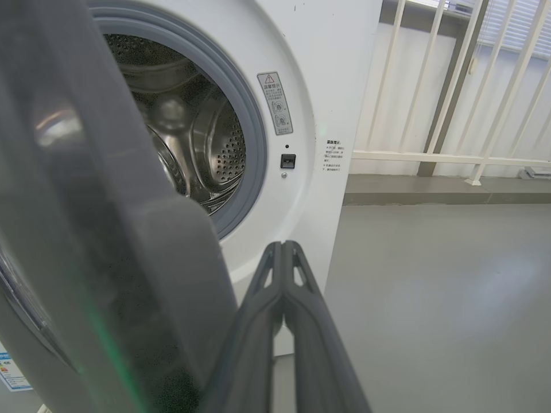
Need depth of the spot at pixel (471, 328) from the camera. Roughly 28.6 inches.
Need depth of the white railing at (474, 155) from the camera. Roughly 57.7 inches.
Need depth of the spot at pixel (281, 112) from the camera. Roughly 14.7 inches.
Need depth of the spot at pixel (251, 264) from the camera. Roughly 18.5 inches.
Need depth of the spot at pixel (241, 197) from the camera. Roughly 16.5 inches.
Need depth of the spot at pixel (387, 58) from the camera. Roughly 45.4 inches.
Estimate the distance from the camera to the spot at pixel (522, 92). Approximately 50.6 inches.
Give the depth of the spot at pixel (322, 194) relative to the camera. Close to 16.8 inches.
